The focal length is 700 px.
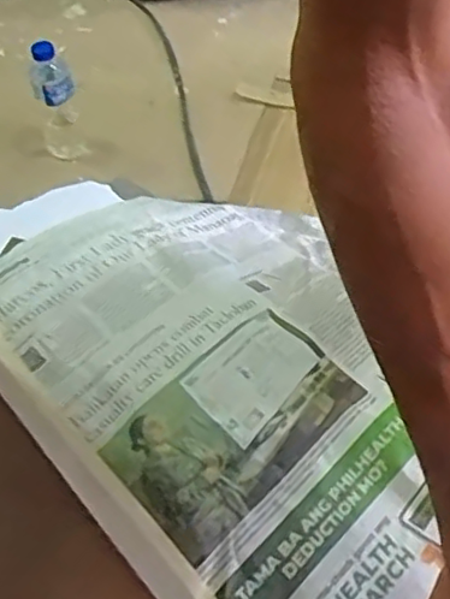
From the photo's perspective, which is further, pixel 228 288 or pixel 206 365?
pixel 228 288

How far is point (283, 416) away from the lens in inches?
18.92

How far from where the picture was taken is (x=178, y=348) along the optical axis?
0.51 metres

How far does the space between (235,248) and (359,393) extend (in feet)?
0.57

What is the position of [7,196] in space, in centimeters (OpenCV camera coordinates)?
(-35.4, -17.4, 117.8)

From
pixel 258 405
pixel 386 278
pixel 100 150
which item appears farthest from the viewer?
pixel 100 150

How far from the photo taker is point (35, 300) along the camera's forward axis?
540mm

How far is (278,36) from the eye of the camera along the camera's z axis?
1333 mm

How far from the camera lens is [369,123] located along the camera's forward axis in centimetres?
25.4

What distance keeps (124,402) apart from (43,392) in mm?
57

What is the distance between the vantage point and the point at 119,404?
49.2 cm

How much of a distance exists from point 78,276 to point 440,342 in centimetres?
32.7

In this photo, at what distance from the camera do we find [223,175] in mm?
1143

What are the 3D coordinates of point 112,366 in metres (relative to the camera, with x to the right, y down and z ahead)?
(-0.076, 0.043, 0.509)

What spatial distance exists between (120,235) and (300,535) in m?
0.27

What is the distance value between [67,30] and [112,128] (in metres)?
0.29

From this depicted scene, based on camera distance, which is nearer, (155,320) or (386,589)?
(386,589)

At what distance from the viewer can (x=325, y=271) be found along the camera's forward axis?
1.892 feet

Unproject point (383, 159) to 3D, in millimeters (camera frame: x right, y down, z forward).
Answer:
(61, -54, 259)

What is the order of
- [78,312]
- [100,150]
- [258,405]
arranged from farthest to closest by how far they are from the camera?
[100,150] > [78,312] > [258,405]

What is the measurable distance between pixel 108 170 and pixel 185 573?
2.839 ft

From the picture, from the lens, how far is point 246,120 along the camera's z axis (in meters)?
1.21

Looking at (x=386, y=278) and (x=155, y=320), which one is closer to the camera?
(x=386, y=278)
